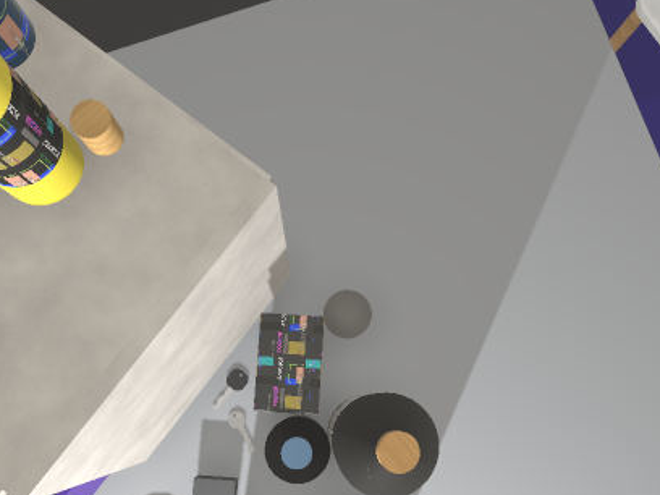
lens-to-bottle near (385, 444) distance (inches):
18
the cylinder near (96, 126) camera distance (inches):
18
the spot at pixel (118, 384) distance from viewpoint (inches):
18
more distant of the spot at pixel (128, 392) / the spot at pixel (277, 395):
spot at pixel (277, 395)
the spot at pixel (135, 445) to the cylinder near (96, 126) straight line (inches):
13
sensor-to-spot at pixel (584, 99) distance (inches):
34
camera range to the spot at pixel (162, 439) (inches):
30
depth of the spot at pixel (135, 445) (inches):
25
